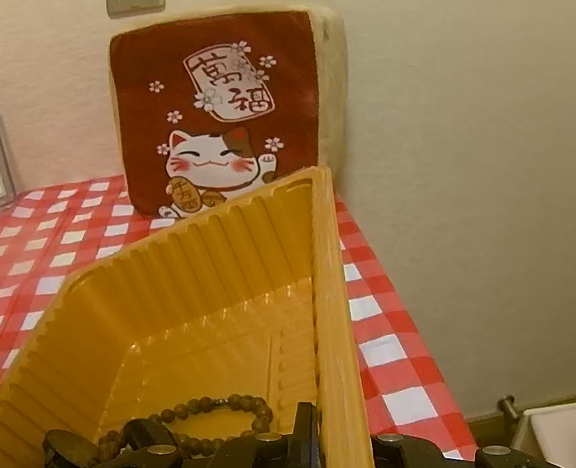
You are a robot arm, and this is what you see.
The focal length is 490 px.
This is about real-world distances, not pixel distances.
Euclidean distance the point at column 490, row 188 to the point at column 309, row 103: 50 centimeters
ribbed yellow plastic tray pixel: column 171, row 304
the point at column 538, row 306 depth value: 97 centimeters
